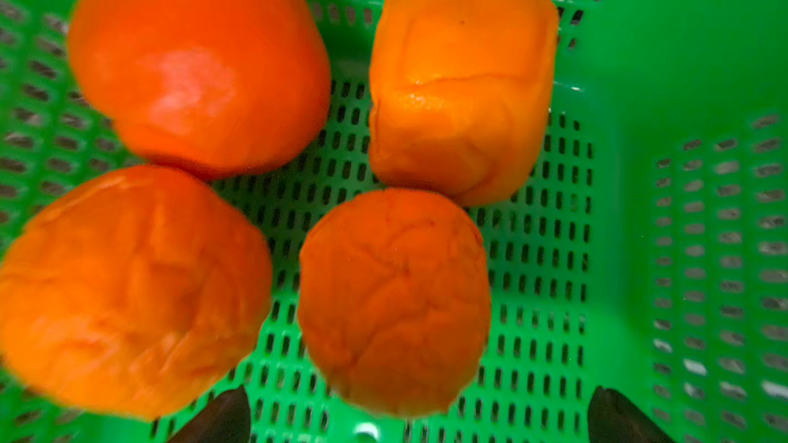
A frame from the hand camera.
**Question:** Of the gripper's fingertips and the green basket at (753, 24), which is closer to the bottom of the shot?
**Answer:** the gripper's fingertips

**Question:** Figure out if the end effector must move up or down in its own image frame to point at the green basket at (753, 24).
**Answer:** up

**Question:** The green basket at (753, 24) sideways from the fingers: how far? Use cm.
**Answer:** right 9.7

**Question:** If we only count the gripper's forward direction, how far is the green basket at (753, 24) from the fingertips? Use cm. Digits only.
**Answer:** 5.6

